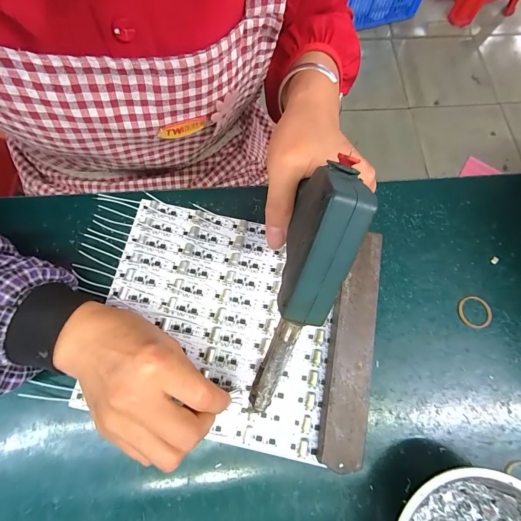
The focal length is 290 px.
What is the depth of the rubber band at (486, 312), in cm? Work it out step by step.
Endpoints: (457, 312), (492, 312)
Physical span ≈ 3.2 cm
Apparent span = 492 − 457 = 35 px
Distance from the camera = focal length × physical span / apparent span = 290 × 3.2 / 35 = 26.5 cm
